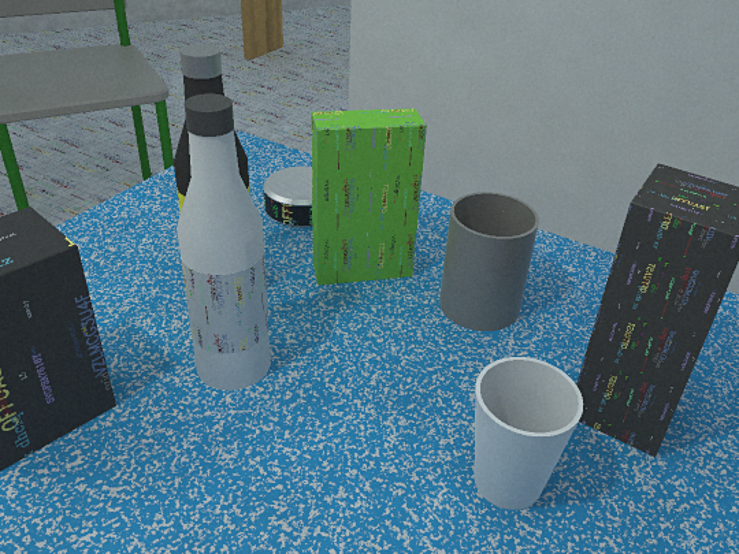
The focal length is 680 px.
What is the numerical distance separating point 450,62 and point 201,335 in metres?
0.691

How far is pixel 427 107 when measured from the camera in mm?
1111

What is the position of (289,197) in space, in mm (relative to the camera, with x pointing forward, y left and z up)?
(735, 85, 85)

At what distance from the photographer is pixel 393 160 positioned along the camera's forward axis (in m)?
0.604

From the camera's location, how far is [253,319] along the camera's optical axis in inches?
20.74

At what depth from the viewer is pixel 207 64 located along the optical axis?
51.5 cm

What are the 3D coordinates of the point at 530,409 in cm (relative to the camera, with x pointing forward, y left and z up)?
(48.7, -11.5, -9.4)

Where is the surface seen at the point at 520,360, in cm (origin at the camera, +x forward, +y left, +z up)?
(46.9, -10.4, -5.7)

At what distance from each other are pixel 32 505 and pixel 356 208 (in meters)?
0.337

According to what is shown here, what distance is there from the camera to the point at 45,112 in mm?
1703

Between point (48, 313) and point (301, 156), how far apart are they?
481 millimetres

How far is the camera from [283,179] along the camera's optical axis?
0.765 m

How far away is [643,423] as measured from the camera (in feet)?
1.660

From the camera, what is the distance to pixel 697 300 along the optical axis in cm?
43.3

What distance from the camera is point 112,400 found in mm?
535

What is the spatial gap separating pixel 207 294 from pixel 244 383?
9.4cm
